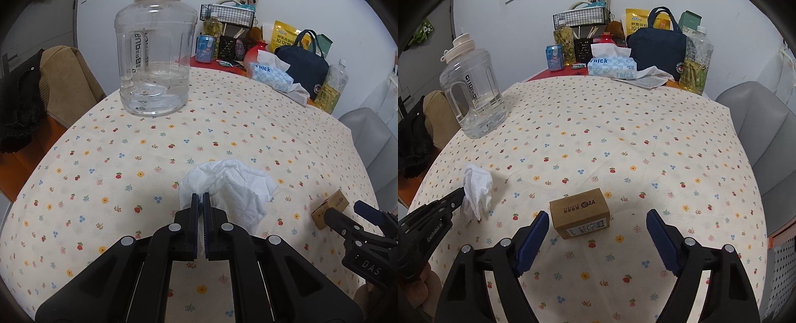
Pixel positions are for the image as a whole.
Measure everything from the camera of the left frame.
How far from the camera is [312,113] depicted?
34.4 cm

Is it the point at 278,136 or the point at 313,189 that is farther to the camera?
the point at 278,136

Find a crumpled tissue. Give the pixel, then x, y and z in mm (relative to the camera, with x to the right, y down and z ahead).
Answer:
(231, 188), at (25, 23, 115)

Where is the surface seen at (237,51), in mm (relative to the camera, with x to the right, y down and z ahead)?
(183, -519, 587)

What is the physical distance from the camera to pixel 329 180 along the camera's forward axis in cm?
17.9

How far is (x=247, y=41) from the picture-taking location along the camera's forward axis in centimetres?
57.7

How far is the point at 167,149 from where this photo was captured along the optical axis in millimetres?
181

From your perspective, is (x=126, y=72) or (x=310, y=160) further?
(x=310, y=160)

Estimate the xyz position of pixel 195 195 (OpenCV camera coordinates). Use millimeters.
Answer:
(-2, 28, 114)

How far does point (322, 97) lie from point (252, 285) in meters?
0.620

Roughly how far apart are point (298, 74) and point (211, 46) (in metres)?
0.339

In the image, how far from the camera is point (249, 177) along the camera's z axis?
0.122 meters

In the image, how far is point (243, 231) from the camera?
2.77 inches

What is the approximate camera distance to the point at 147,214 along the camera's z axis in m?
0.126

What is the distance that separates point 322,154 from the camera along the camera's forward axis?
0.222 meters

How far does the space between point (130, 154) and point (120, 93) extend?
0.112 metres

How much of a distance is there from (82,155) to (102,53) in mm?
1154

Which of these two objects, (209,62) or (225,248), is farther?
(209,62)
